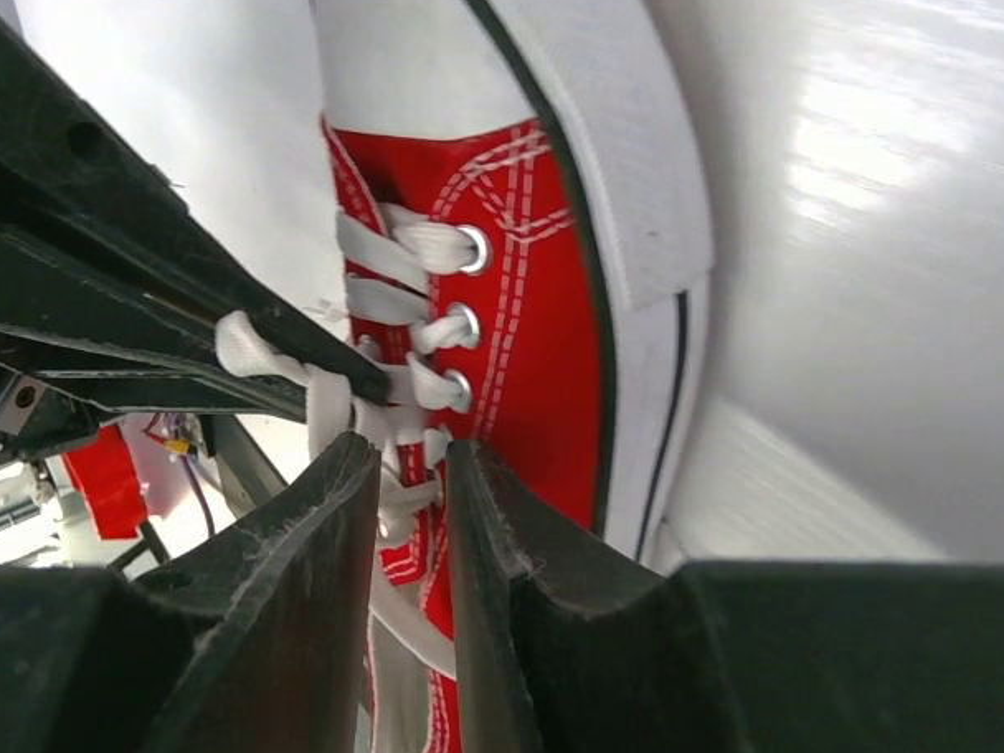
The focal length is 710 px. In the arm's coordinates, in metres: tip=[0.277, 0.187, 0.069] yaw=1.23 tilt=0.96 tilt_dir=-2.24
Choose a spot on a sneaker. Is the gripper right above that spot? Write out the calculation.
Sneaker: at (522, 228)
Spot straight below the gripper: (456, 421)
Error right in the picture: about 0.004 m
Error up in the picture: about 0.045 m
Picture right, in the arm's axes = (cos(yaw), sin(yaw)) = (cos(1.23), sin(1.23)) = (0.334, 0.942)
Picture up, in the arm's axes = (-sin(yaw), cos(yaw)) = (-0.942, 0.334)
Move = error right * picture right + error up * picture up = 0.004 * (0.334, 0.942) + 0.045 * (-0.942, 0.334) = (-0.041, 0.019) m
New position = tip + move = (0.277, 0.187) + (-0.041, 0.019) = (0.236, 0.206) m
Length of the move = sqrt((-0.041)^2 + 0.019^2) = 0.045 m
Lined up (within 0.02 m)? 0.045 >= 0.02, so no
